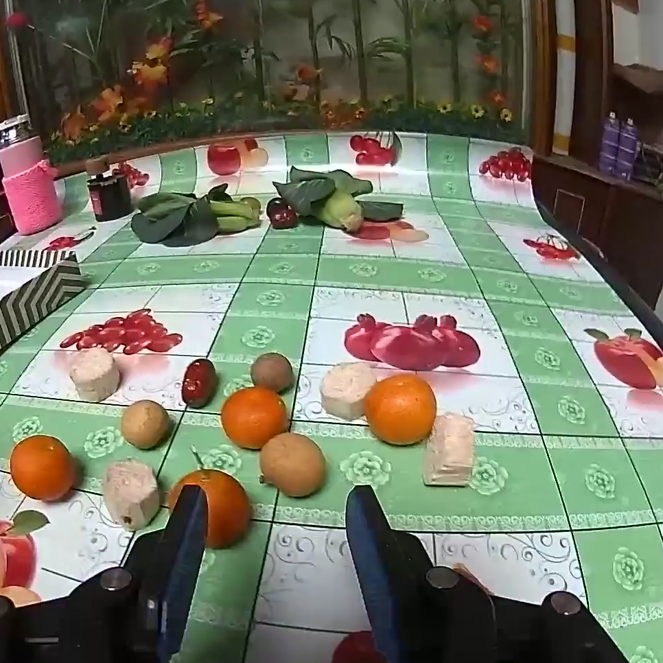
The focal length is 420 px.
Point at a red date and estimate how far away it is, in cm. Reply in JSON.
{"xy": [199, 382], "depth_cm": 21.9}
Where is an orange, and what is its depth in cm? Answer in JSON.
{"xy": [401, 407], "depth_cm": 18.1}
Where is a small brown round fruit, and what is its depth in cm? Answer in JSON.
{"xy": [291, 462], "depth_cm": 17.1}
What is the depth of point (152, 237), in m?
0.422
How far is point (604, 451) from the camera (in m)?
0.175
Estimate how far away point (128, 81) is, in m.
1.012
